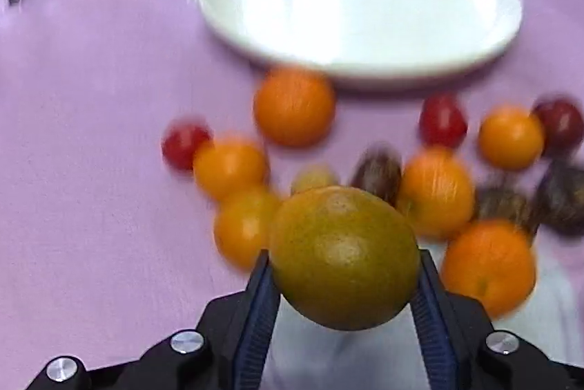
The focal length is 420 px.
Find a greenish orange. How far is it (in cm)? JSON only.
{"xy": [343, 236], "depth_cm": 9.6}
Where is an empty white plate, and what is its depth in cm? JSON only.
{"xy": [360, 7], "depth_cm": 32.7}
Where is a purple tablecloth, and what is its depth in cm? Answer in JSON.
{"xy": [25, 187], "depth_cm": 21.4}
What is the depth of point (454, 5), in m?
0.34
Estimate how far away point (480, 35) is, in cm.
30.7
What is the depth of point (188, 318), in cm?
18.0
